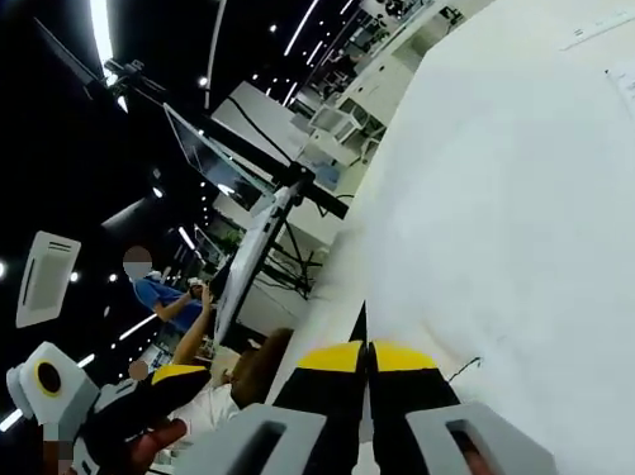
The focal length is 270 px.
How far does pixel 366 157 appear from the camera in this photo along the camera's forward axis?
3.206 m

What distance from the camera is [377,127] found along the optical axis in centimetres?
299.3

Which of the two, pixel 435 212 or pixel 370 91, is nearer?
pixel 435 212

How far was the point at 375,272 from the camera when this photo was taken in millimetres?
311

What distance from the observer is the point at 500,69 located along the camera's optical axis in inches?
10.62

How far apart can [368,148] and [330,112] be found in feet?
2.283

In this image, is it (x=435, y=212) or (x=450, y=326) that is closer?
(x=450, y=326)

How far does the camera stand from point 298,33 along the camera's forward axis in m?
4.218

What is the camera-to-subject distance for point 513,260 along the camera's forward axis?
14.3cm

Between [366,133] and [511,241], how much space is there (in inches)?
126.37

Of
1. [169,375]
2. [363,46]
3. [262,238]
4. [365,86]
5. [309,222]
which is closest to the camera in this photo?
[169,375]

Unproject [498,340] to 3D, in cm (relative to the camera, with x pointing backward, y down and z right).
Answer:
(-12.5, 6.4, 10.6)

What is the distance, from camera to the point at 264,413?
0.058 meters

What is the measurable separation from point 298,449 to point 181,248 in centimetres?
541.5

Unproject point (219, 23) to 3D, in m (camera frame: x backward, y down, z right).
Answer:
(-2.335, -2.545, -1.333)

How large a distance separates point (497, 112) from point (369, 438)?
0.364m

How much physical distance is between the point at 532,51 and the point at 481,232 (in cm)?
30.1

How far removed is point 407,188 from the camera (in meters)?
0.349

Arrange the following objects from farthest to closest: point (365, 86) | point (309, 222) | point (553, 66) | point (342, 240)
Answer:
1. point (365, 86)
2. point (309, 222)
3. point (342, 240)
4. point (553, 66)

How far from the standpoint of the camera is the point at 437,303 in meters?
0.192

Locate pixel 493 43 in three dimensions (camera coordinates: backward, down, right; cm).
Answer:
(-32.3, -37.1, 31.5)

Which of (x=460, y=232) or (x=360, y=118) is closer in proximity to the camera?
(x=460, y=232)

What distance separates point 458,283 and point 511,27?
51.9cm
